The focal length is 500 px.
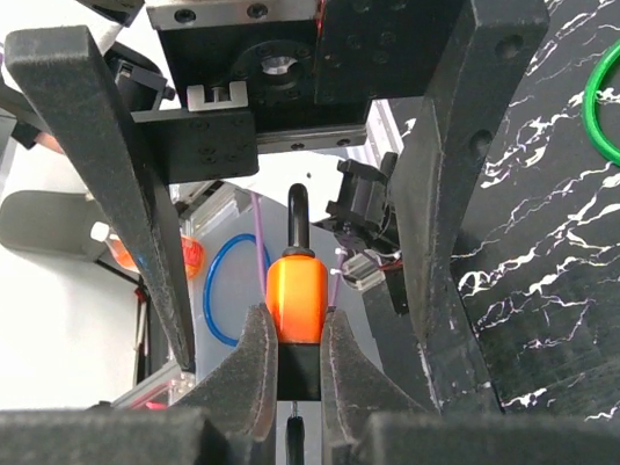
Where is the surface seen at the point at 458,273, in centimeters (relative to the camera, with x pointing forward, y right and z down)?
(56.4, 16.7, 4.6)

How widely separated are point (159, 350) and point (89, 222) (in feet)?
2.50

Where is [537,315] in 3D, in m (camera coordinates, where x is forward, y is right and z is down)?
(0.482, 0.220, 0.081)

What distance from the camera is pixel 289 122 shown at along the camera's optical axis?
0.20 m

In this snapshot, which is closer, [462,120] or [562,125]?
[462,120]

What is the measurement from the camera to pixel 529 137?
0.56 metres

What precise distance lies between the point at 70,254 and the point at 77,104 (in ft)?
8.51

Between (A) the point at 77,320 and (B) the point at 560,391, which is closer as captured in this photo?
(B) the point at 560,391

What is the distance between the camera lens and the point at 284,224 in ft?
2.73

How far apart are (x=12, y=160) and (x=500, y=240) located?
2717 millimetres

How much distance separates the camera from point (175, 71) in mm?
170

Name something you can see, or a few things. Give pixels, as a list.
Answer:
- black-headed key [294, 456]

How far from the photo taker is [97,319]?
98.66 inches

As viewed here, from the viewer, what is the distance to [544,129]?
1.802 feet

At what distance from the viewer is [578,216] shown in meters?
0.49

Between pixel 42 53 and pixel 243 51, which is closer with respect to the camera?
pixel 42 53

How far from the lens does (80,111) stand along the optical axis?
13.7 centimetres

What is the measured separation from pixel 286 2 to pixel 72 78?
2.44 inches
